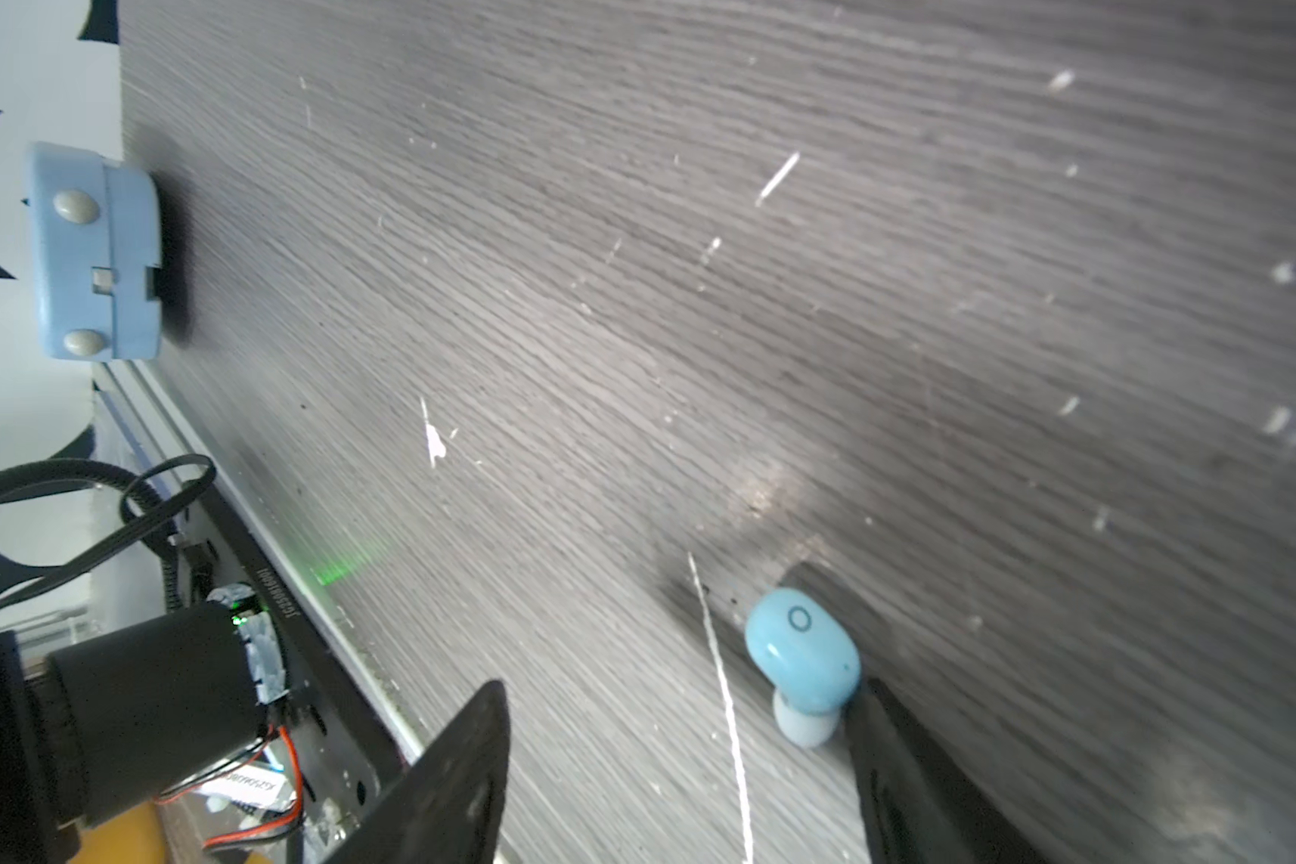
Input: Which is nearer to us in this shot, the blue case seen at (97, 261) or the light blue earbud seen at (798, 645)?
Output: The light blue earbud
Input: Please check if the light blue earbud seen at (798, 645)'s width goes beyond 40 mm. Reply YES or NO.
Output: NO
